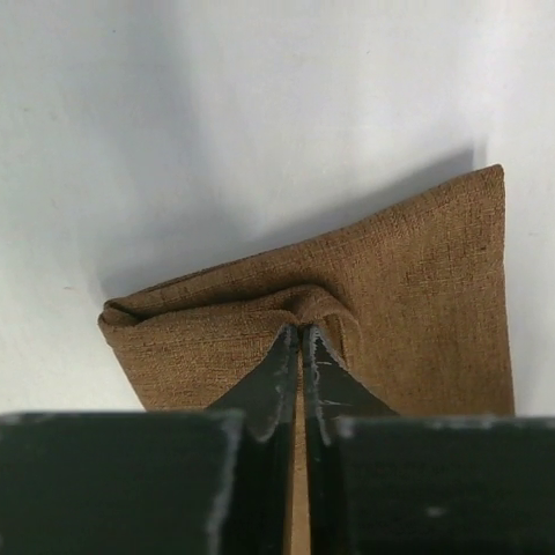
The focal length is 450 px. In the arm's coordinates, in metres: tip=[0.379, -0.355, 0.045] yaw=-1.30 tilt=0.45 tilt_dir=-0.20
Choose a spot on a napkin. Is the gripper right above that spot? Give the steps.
Napkin: pixel (429, 289)
Where the gripper would land: (294, 318)
Gap right in the image ≈ 0.054 m
Gap up in the image ≈ 0.002 m
Image right, in the arm's axes = (cos(yaw), sin(yaw)) = (cos(-1.30), sin(-1.30)) = (0.267, -0.964)
Image up, in the arm's axes = (-sin(yaw), cos(yaw)) = (0.964, 0.267)
Move = gap right × image right + gap up × image up = 0.054 × (0.267, -0.964) + 0.002 × (0.964, 0.267) = (0.016, -0.052) m
Target = tip + move = (0.379, -0.355) + (0.016, -0.052) = (0.395, -0.407) m
Distance to move = √(0.016² + (-0.052)²) = 0.054 m
Lined up (within 0.02 m)? 0.054 ≥ 0.02, so no
